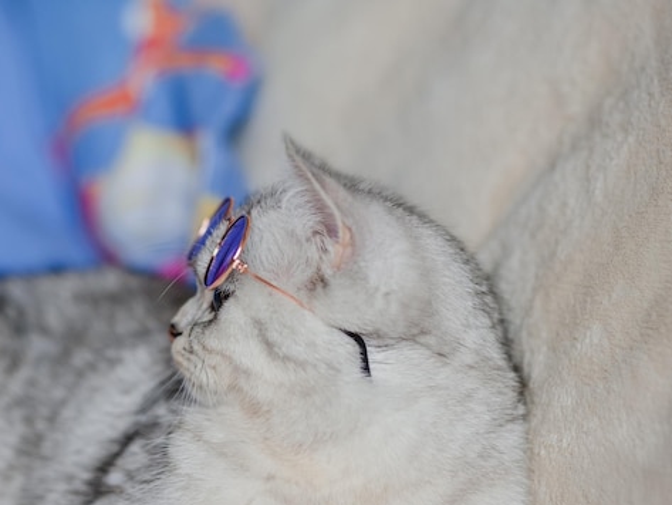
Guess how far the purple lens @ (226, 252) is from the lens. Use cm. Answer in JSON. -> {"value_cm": 53.0}
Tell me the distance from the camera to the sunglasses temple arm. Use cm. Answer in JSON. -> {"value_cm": 52.0}
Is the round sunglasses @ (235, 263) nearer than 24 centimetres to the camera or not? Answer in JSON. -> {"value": false}
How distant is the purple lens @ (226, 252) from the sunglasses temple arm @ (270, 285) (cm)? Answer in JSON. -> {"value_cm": 2.2}
